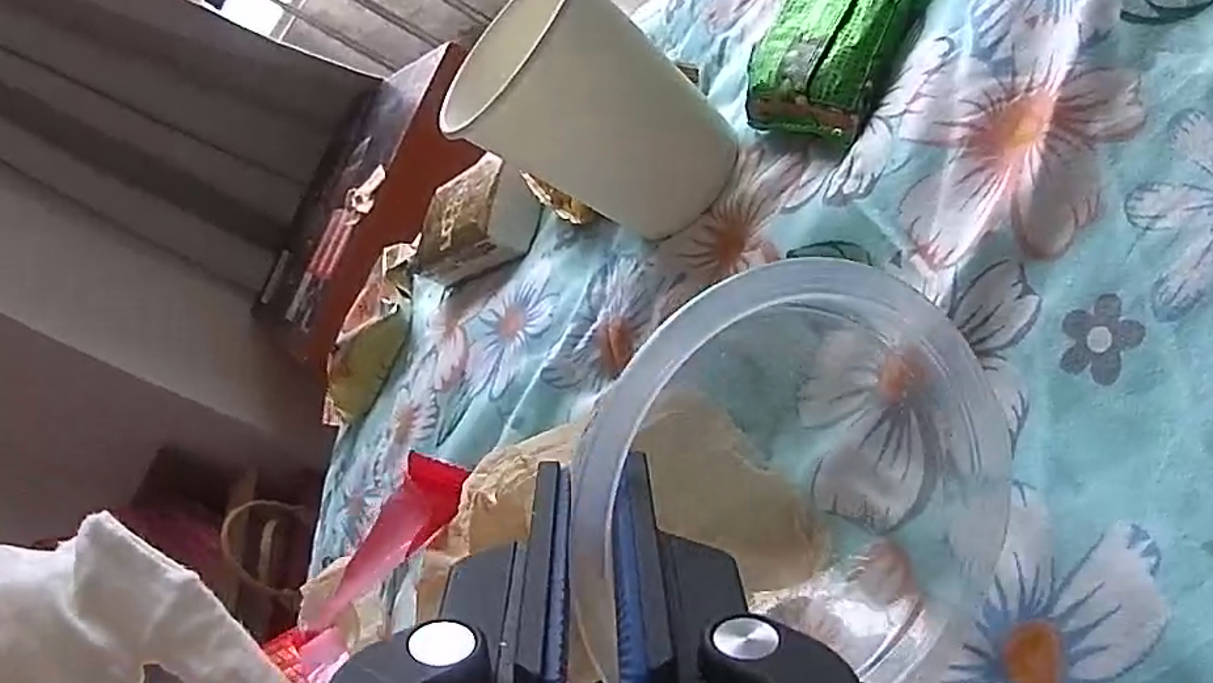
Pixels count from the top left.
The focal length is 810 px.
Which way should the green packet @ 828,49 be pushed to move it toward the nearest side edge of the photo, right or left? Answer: Right
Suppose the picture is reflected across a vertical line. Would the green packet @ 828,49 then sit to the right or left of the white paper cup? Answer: Left
